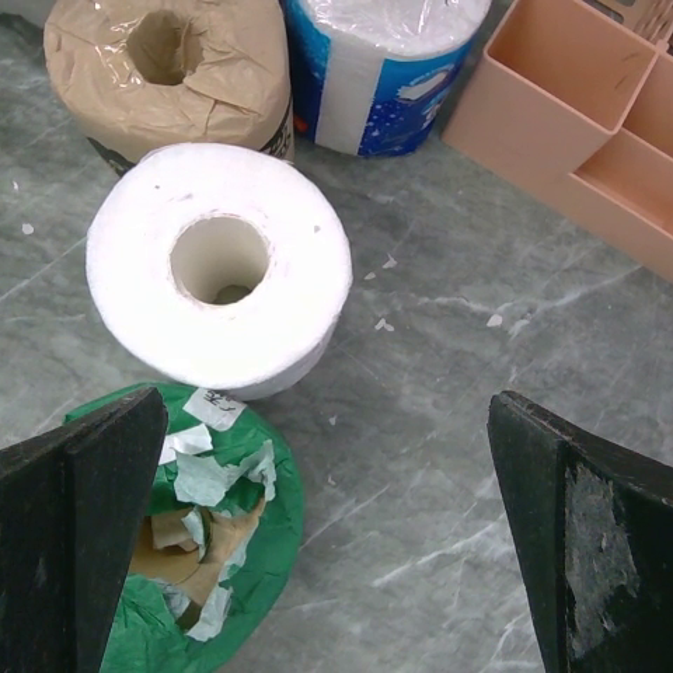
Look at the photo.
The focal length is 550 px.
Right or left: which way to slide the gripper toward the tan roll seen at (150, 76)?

Relative to the gripper, the tan roll seen at (150, 76) is on the left.

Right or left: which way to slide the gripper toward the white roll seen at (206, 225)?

Relative to the gripper, the white roll seen at (206, 225) is on the left.

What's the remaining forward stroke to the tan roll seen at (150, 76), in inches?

Along where the gripper points, the separation between its tips and the tan roll seen at (150, 76) is 6.9in.

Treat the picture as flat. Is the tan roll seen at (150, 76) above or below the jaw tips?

In the picture, the tan roll seen at (150, 76) is above the jaw tips.

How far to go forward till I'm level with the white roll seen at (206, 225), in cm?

In the gripper's forward direction, the gap from the tips to the white roll seen at (206, 225) measures 10.3cm.

